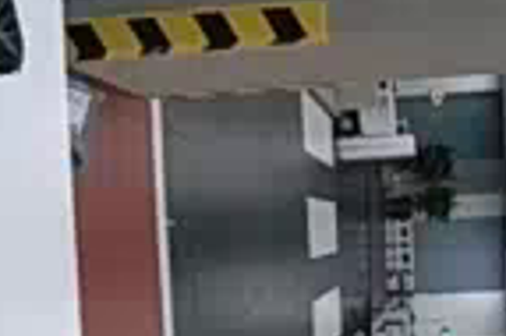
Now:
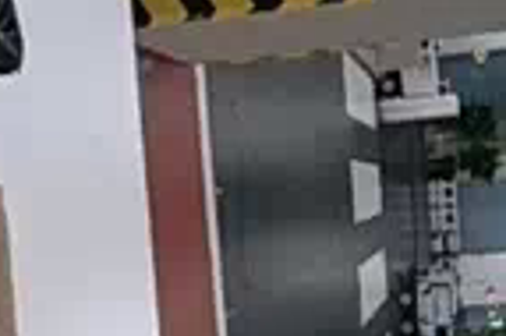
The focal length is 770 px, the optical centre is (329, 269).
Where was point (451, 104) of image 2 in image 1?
[408, 144]
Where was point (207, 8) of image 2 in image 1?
[162, 44]
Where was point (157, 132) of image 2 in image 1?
[111, 163]
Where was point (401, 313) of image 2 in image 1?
out of view
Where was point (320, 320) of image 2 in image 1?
out of view
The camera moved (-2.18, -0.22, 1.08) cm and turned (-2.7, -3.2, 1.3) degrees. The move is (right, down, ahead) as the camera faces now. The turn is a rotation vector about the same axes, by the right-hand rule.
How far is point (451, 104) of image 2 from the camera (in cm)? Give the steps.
Same point in image 1: (408, 144)
Lens distortion: small
Corrected for the turn = (408, 144) rotated by (2.7, 3.2, -1.3) degrees = (449, 103)
Disparity in x = 449 - 451 = -2 px, too small to triangulate
Estimated depth ≈ 916.7 cm
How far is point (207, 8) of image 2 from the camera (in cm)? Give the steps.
Same point in image 1: (162, 44)
Lens distortion: small
Corrected for the turn = (162, 44) rotated by (2.7, 3.2, -1.3) degrees = (199, 10)
Disparity in x = 199 - 207 = -8 px, too small to triangulate
Estimated depth ≈ 209.9 cm
